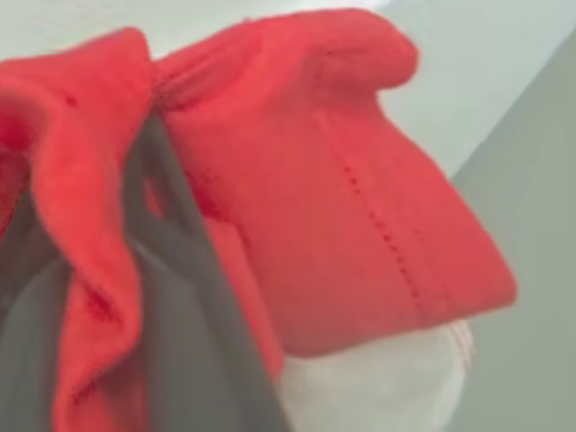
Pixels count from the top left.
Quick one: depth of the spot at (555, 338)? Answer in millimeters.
663mm
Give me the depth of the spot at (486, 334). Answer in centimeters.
64cm
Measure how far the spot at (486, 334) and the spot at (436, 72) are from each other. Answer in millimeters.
314mm
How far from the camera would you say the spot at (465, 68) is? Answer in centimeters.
39cm
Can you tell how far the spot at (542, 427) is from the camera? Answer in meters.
0.61m
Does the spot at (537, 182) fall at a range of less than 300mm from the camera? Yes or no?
No
